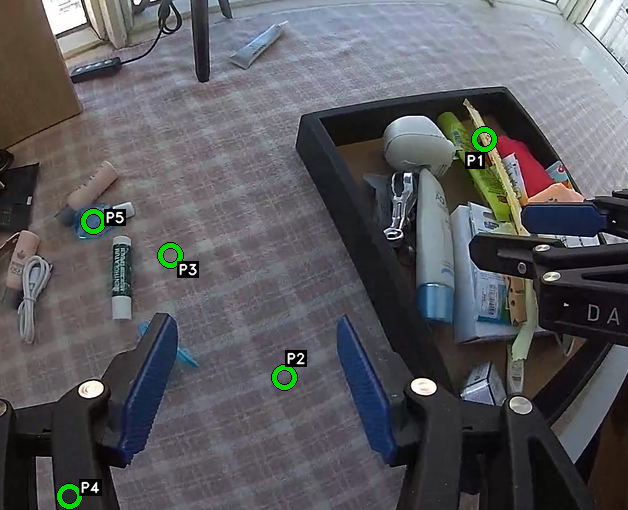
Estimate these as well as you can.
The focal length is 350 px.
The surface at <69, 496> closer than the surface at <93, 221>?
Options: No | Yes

Yes

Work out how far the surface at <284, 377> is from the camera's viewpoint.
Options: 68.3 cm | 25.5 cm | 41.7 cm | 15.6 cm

25.5 cm

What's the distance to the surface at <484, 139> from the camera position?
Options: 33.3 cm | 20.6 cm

33.3 cm

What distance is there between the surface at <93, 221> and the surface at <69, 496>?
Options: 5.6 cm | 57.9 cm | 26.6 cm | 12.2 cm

26.6 cm

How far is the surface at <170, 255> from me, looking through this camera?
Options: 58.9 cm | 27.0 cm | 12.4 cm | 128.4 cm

27.0 cm

